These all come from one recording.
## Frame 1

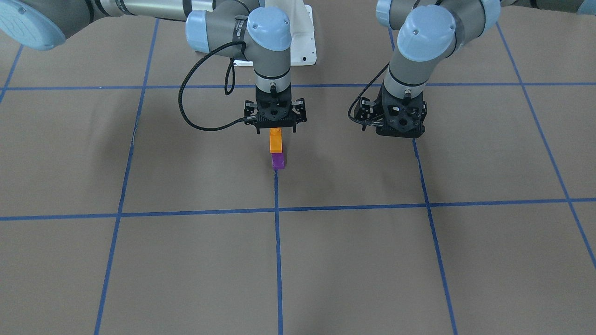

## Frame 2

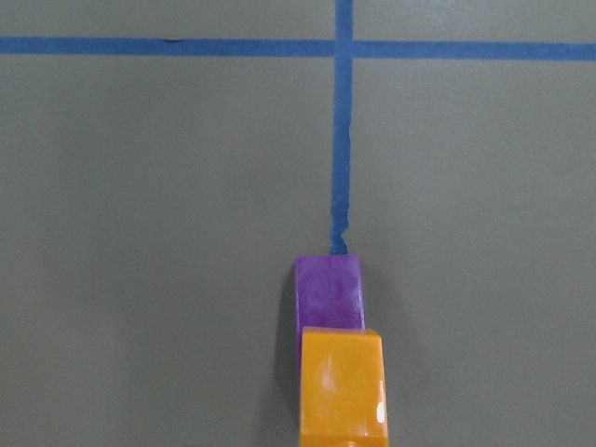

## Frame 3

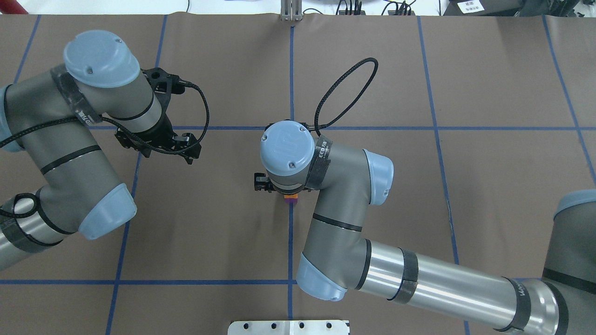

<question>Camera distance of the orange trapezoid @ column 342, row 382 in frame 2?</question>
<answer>0.164 meters</answer>
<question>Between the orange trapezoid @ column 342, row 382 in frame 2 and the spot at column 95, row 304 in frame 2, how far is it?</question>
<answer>0.145 meters</answer>
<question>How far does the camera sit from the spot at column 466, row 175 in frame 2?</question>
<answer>0.233 meters</answer>
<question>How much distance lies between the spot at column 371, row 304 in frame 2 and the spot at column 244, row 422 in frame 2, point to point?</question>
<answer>0.090 meters</answer>
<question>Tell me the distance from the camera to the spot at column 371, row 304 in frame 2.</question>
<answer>0.228 meters</answer>
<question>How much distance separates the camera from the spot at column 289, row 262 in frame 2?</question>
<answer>0.232 meters</answer>
